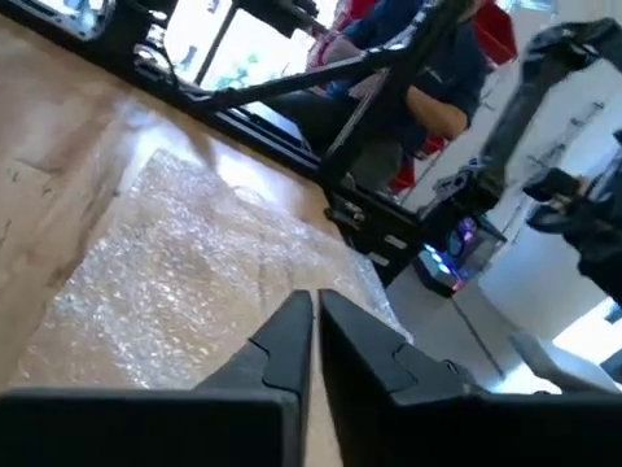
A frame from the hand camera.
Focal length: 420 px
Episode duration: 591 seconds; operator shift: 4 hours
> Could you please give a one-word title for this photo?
Workshop
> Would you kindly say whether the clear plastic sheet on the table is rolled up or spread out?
The clear plastic sheet is spread out on the table.
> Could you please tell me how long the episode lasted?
591 seconds
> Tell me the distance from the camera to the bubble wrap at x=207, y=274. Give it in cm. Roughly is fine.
34 centimetres.
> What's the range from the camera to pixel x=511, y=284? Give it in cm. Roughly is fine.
333 centimetres.
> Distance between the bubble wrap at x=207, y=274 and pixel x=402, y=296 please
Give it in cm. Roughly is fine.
235 centimetres.
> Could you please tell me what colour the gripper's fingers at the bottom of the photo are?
The gripper's fingers are black.
